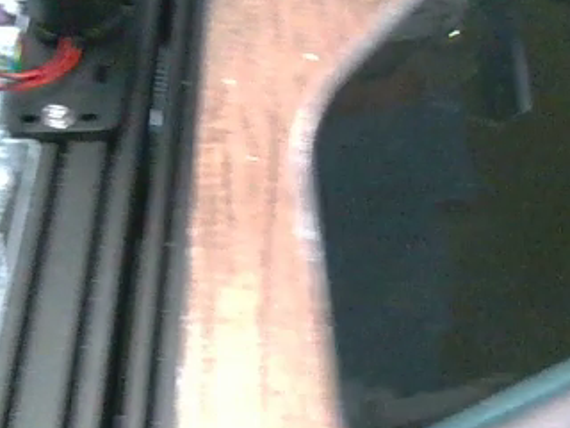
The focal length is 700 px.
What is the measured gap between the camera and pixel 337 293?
0.103 meters

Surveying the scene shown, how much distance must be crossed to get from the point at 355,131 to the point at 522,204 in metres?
0.039

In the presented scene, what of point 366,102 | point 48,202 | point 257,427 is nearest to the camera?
point 366,102

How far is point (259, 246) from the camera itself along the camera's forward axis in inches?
15.10

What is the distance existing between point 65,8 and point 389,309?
1.312 ft

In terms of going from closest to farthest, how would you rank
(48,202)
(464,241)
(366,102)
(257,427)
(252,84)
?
(464,241) < (366,102) < (257,427) < (48,202) < (252,84)

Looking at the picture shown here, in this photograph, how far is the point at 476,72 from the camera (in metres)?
0.096

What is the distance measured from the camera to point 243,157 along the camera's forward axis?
1.370 ft

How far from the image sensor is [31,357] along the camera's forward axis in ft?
1.169

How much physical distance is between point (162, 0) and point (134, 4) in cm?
2.4

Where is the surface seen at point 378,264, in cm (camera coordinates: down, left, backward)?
(0.7, -1.3, -9.8)

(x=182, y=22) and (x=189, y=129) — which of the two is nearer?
(x=189, y=129)

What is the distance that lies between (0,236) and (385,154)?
1.106ft

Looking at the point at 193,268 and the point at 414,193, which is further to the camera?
the point at 193,268

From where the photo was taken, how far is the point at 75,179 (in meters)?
0.416

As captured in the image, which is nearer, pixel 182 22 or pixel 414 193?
pixel 414 193

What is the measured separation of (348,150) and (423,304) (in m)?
0.034

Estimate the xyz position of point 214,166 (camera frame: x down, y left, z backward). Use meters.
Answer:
(-0.027, 0.041, -0.416)

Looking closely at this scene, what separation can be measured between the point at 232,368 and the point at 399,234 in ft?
0.864

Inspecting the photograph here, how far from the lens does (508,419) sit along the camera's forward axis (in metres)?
0.072

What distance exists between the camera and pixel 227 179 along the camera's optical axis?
410 millimetres

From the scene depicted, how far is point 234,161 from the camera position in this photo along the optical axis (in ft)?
1.369

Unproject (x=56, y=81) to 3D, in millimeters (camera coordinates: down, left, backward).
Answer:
(-81, 141, -446)
